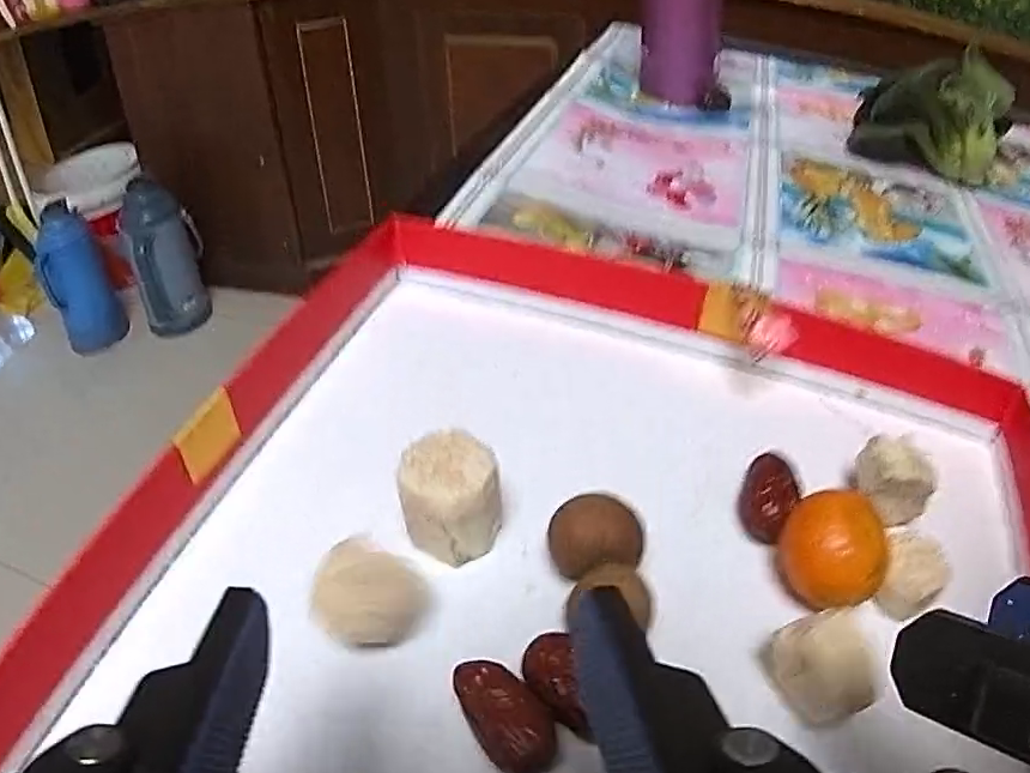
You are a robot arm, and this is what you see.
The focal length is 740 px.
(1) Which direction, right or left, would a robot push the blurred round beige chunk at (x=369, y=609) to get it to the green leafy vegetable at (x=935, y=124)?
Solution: Right
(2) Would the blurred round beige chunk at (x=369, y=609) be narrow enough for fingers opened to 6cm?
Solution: Yes
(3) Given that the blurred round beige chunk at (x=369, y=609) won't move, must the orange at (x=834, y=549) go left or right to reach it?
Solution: Left
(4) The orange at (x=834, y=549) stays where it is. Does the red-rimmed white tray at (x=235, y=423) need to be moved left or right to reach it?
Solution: Right
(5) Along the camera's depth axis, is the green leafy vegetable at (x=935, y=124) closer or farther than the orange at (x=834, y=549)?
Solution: Farther
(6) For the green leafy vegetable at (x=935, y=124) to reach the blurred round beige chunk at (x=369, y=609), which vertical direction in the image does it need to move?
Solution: Down
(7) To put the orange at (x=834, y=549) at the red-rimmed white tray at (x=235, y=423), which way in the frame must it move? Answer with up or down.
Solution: Up
